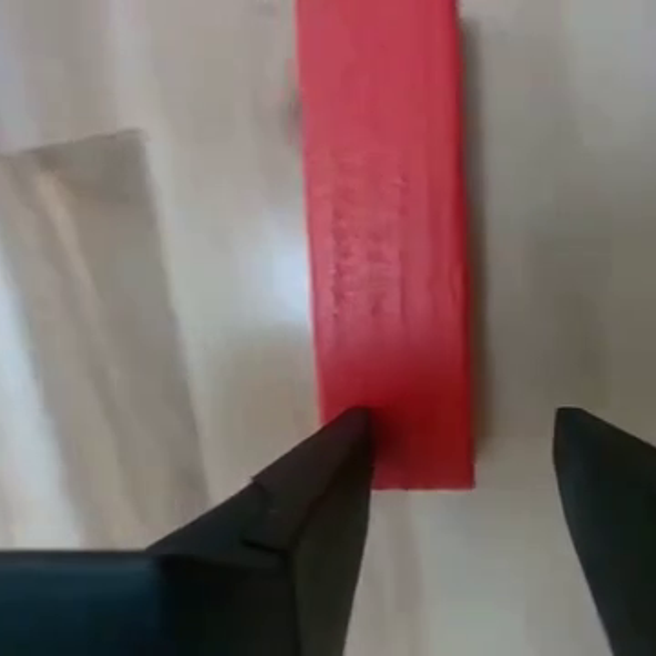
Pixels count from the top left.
**Question:** Are my fingertips within 10 centimeters of the red block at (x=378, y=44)?
A) No B) Yes
**Answer:** B) Yes

